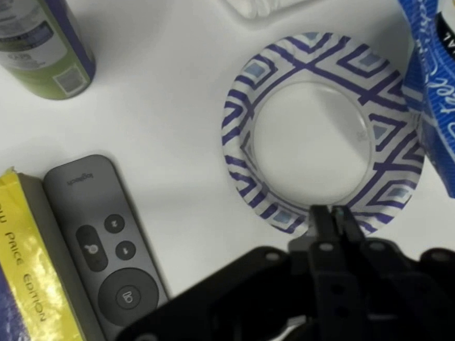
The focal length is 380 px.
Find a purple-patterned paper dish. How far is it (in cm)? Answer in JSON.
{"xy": [326, 58], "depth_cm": 28.2}
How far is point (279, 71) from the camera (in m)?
0.277
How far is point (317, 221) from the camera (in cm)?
15.1
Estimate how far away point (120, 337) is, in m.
0.087
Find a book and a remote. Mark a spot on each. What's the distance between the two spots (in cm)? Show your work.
Book: at (10, 320), depth ≈ 20.7 cm
Remote: at (95, 217), depth ≈ 25.4 cm
Difference in the image plane ≈ 5.9 cm
Depth difference = 25.4 - 20.7 = 4.7 cm
Distance = sqrt(difference in the image plane^2 + depth difference^2) = sqrt(5.9^2 + 4.7^2) = 7.5 cm
